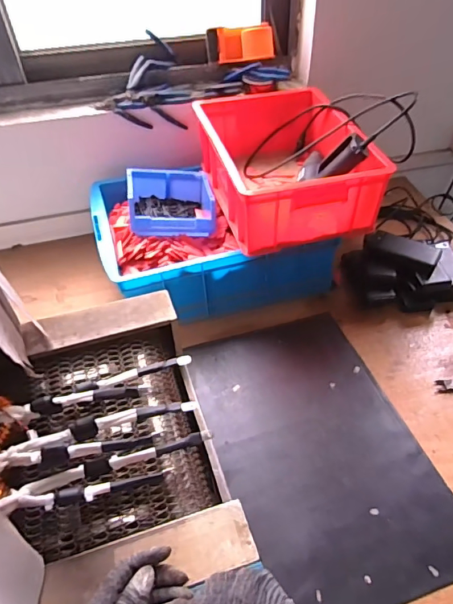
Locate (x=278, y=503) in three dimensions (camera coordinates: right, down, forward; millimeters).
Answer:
(85, 330, 684)

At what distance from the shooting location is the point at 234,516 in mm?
456

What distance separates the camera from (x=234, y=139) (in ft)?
3.591

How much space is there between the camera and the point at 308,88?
108.3 centimetres

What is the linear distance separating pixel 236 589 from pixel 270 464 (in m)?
0.387

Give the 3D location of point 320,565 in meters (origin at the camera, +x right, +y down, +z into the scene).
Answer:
(0.139, 0.391, 0.606)

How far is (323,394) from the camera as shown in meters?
0.838

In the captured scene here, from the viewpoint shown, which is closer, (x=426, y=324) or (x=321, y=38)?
(x=426, y=324)

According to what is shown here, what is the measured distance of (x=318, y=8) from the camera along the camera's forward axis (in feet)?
3.436

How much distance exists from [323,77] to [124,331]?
0.824 m

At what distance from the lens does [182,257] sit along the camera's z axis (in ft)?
3.043

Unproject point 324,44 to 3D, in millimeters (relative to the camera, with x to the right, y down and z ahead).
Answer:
(228, -582, 1090)

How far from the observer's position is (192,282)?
0.913m

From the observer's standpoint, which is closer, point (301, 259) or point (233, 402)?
point (233, 402)

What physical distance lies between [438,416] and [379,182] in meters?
0.450

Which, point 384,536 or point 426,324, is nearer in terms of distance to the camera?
point 384,536

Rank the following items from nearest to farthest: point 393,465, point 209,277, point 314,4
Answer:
point 393,465 → point 209,277 → point 314,4

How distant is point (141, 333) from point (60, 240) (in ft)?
2.138

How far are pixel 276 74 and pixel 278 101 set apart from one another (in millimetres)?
74

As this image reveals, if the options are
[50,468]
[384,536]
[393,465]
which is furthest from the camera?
[393,465]

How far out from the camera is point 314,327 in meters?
0.973

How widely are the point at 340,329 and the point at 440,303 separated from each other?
0.236 metres

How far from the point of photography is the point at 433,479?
2.285 feet
